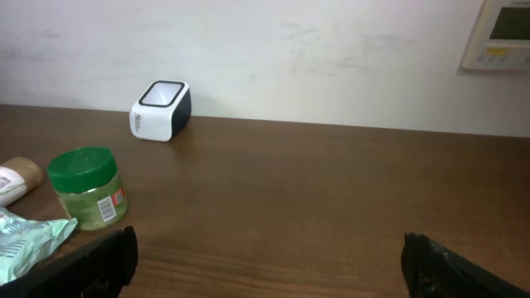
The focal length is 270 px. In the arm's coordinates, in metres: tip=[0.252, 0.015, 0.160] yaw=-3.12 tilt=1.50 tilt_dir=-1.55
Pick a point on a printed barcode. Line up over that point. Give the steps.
Printed barcode: at (105, 205)
Going straight down, the gripper lands: below the picture
Offset right in the picture ≈ -0.186 m
Offset up in the picture ≈ 0.176 m
Picture right, in the arm's axes = (cos(yaw), sin(yaw)) = (cos(-3.12), sin(-3.12)) = (-1.000, -0.022)
Picture up, in the arm's axes = (-sin(yaw), cos(yaw)) = (0.022, -1.000)
Move = offset right × picture right + offset up × picture up = -0.186 × (-1.000, -0.022) + 0.176 × (0.022, -1.000) = (0.190, -0.172) m
Target = tip + move = (0.252, 0.015) + (0.190, -0.172) = (0.442, -0.157) m
Distance to move = √(0.190² + (-0.172)²) = 0.256 m
Lined up before the move (within 0.02 m)? 0.256 ≥ 0.02, so no
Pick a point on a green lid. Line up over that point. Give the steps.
Green lid: at (84, 169)
Going straight down, the gripper lands: below the picture
Offset right in the picture ≈ -0.197 m
Offset up in the picture ≈ 0.178 m
Picture right, in the arm's axes = (cos(yaw), sin(yaw)) = (cos(-3.12), sin(-3.12)) = (-1.000, -0.022)
Picture up, in the arm's axes = (-sin(yaw), cos(yaw)) = (0.022, -1.000)
Move = offset right × picture right + offset up × picture up = -0.197 × (-1.000, -0.022) + 0.178 × (0.022, -1.000) = (0.201, -0.174) m
Target = tip + move = (0.252, 0.015) + (0.201, -0.174) = (0.453, -0.159) m
Distance to move = √(0.201² + (-0.174)²) = 0.266 m
Lined up before the move (within 0.02 m)? 0.266 ≥ 0.02, so no
